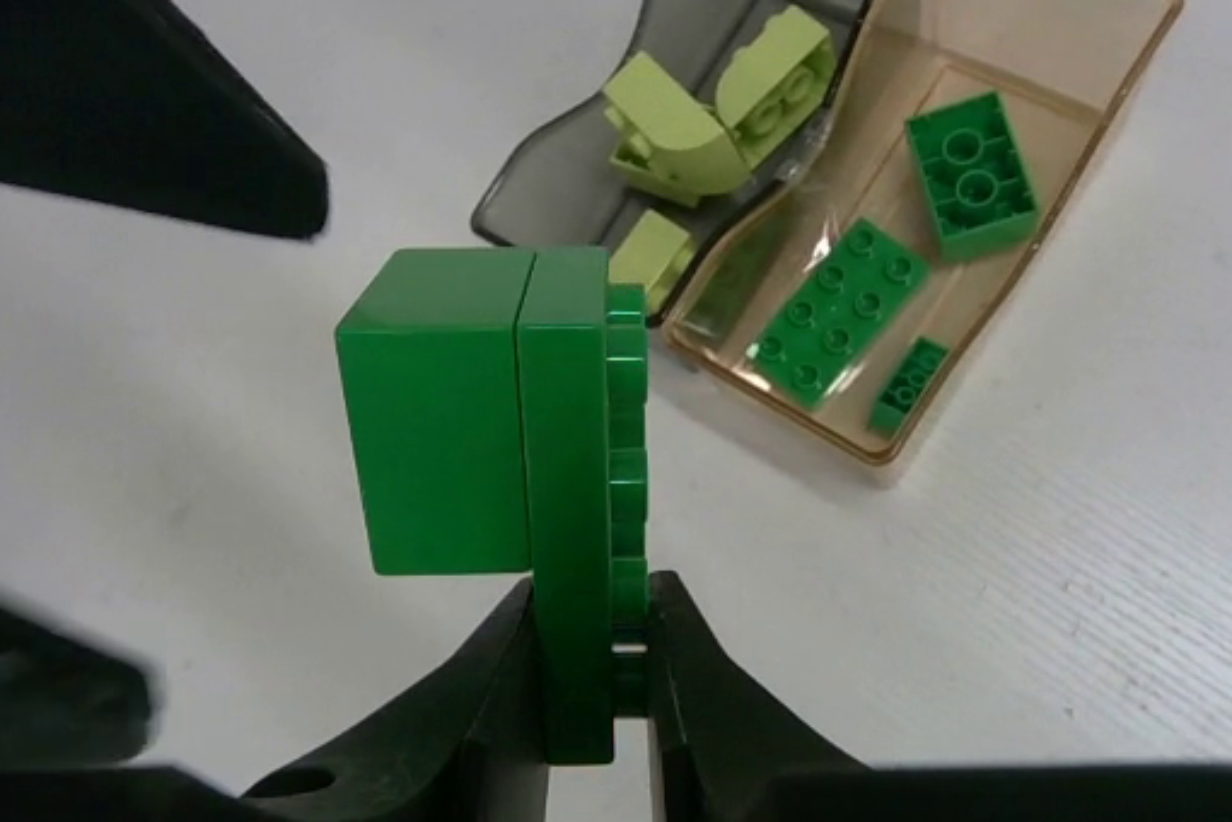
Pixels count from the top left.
Input: Which of the green brick at <423, 344> or the small green lego at <965, 151> could the wrist camera touch with a longer straight move?
Output: the small green lego
Input: If image x increased to the left instead, would the x of the green brick at <423, 344> minus the x of the small green lego at <965, 151> be positive or negative?
Output: positive
Input: Rejecting the object shown higher in the frame, which of the green brick at <423, 344> or the small green lego at <965, 151> would be chosen?
Output: the green brick
Input: After mirroring the image left-to-right, which would appear higher, the green brick at <423, 344> or the small green lego at <965, 151>?
Output: the small green lego
Input: Told to pick the object farther right in the photo, which should the robot choose: the green brick at <423, 344> or the small green lego at <965, 151>?
Output: the small green lego
